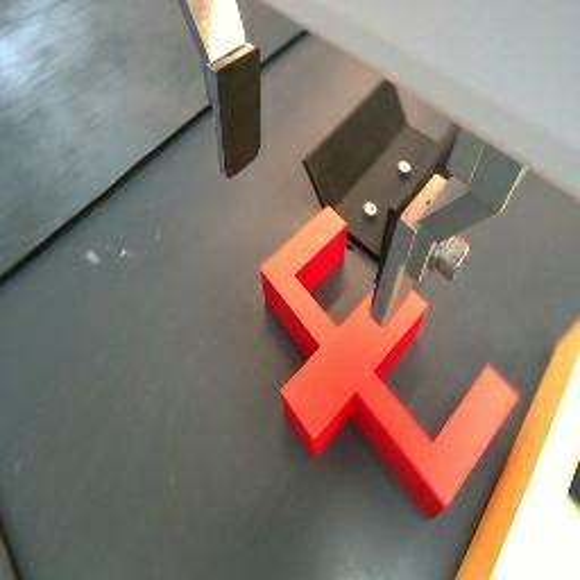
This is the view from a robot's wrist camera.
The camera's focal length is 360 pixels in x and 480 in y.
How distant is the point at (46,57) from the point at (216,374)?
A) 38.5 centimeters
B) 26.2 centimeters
B) 26.2 centimeters
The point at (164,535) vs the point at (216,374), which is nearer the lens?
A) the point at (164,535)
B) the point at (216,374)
A) the point at (164,535)
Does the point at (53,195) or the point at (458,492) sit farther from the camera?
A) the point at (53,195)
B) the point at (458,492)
A) the point at (53,195)
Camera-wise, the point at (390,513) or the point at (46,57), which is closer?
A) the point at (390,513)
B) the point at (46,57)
A) the point at (390,513)
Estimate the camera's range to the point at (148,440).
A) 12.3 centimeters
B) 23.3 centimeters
B) 23.3 centimeters
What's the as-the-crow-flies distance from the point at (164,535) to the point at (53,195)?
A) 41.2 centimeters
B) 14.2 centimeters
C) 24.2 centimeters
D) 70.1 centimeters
C) 24.2 centimeters
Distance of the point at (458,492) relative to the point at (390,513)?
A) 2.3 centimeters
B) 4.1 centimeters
B) 4.1 centimeters
